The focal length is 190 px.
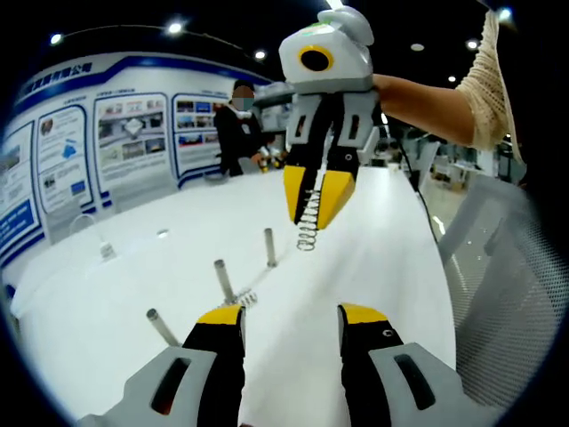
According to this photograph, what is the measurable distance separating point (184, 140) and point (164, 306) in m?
2.29

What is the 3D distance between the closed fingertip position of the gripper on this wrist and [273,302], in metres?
0.10

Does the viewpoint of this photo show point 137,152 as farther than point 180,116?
No

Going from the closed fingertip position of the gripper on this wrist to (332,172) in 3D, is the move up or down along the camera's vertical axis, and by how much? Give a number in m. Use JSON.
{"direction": "up", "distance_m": 0.093}

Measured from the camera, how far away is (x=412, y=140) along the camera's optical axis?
3.32m

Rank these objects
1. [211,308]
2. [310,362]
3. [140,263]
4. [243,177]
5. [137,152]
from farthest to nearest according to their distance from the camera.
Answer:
[137,152]
[243,177]
[140,263]
[211,308]
[310,362]

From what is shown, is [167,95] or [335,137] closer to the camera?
[335,137]

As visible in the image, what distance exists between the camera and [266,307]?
7.66 inches

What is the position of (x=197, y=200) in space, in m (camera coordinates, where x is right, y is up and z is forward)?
(-0.369, 0.072, 0.713)

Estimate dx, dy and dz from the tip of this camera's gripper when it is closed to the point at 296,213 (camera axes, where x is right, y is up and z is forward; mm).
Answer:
(4, 62, 37)

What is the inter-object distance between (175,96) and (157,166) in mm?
892

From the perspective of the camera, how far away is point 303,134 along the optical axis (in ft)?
0.51

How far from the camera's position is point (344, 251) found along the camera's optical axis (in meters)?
0.30

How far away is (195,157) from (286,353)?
7.991 feet

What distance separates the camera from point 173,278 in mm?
239

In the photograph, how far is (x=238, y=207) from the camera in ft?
1.87

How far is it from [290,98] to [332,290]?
9.104ft

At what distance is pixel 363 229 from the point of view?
367 mm

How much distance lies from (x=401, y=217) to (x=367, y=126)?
14.44 inches

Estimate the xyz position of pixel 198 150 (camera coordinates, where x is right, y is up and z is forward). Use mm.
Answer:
(-1129, 854, 2103)

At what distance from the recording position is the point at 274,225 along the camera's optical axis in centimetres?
41.7

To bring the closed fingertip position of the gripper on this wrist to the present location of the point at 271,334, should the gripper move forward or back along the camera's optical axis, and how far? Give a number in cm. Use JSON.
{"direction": "forward", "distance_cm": 4.4}

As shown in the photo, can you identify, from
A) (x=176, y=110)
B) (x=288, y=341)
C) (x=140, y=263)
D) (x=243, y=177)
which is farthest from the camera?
(x=176, y=110)

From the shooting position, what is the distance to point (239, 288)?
8.91 inches

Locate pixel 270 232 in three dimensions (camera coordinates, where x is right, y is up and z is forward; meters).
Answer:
(-0.023, -0.020, 0.254)
